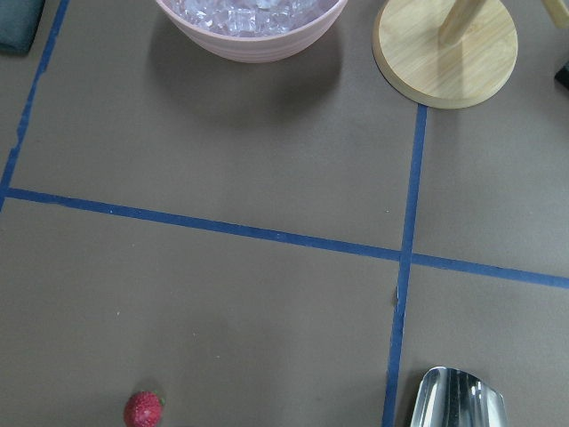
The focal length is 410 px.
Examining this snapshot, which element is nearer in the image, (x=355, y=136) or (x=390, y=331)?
(x=390, y=331)

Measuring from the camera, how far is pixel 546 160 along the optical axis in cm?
40.8

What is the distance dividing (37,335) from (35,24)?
1.052 ft

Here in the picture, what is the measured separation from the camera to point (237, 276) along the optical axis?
386 millimetres

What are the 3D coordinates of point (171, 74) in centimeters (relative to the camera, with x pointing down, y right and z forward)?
(-14.4, -11.9, 42.8)

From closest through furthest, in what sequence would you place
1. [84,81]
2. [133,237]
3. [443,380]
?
[443,380] → [133,237] → [84,81]

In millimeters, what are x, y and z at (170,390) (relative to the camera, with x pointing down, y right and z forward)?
(159, -103, 365)

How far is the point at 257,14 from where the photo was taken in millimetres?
376

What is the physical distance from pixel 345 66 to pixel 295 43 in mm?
90

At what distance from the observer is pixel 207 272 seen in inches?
15.21

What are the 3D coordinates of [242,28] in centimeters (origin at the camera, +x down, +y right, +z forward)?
(-16.8, -4.0, 37.5)

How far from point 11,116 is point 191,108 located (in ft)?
0.608

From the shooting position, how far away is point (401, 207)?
399mm

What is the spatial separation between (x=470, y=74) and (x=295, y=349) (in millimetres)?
322

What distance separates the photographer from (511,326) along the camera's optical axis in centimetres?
37.6

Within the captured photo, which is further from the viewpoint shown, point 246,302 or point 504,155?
point 504,155

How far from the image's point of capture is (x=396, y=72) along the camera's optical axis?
41.6 cm

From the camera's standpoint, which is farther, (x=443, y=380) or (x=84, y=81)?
(x=84, y=81)

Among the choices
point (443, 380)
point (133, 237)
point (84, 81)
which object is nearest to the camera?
point (443, 380)

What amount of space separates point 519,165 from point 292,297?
260mm

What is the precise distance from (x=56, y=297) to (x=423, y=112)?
0.399m

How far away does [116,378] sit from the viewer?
14.47 inches

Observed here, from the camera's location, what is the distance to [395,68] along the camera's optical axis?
41.7 centimetres
